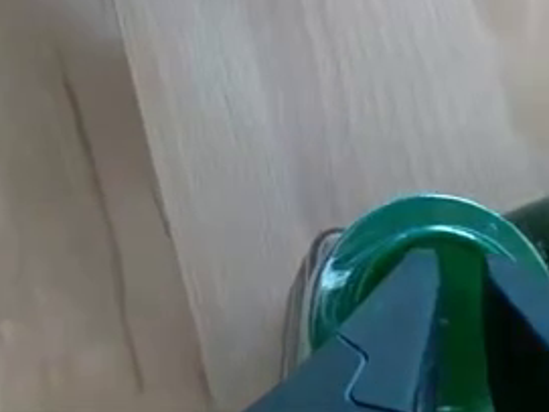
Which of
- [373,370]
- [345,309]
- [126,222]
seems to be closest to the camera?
[373,370]

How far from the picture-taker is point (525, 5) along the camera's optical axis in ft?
0.757

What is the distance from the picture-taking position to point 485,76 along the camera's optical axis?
0.742 ft

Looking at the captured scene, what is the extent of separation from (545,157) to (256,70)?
107 mm

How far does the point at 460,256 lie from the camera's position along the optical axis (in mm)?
107

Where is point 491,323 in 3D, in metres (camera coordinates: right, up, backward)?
(0.032, -0.017, -0.093)

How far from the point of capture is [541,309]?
0.255 ft

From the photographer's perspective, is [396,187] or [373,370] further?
[396,187]

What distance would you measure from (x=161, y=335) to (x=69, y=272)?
4.0 centimetres

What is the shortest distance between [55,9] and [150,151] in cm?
9.1

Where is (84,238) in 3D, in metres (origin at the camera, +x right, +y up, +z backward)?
(-0.068, -0.011, -0.259)

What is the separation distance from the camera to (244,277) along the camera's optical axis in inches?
8.43

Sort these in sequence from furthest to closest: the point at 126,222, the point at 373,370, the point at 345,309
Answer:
1. the point at 126,222
2. the point at 345,309
3. the point at 373,370

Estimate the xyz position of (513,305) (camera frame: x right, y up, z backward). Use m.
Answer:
(0.031, -0.013, -0.081)

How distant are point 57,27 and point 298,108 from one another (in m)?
0.109

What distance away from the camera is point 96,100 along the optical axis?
0.873ft

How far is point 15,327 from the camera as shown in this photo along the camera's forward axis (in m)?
0.254

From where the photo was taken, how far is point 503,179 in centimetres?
22.1

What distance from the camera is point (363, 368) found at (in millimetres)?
67

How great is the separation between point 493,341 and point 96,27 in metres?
0.224

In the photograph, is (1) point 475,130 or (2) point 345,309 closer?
(2) point 345,309
